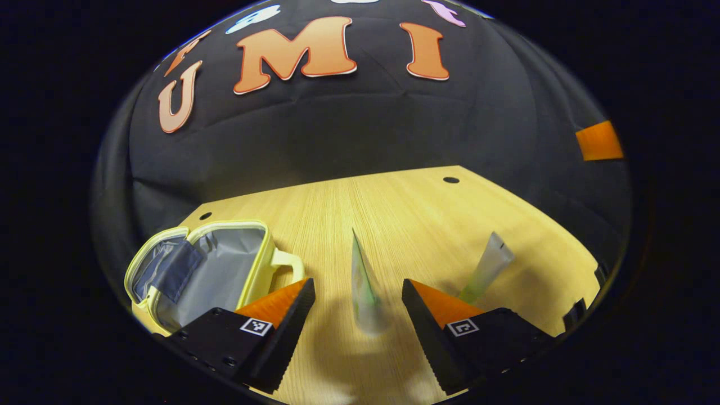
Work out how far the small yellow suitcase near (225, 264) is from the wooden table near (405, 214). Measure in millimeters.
411 mm

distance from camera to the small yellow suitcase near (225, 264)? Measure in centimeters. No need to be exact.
27 cm

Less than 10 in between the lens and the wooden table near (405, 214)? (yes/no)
no

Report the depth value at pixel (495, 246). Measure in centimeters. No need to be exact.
12 cm

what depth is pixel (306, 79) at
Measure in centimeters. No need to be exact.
39 cm

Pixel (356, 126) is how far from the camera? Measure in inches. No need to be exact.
20 in

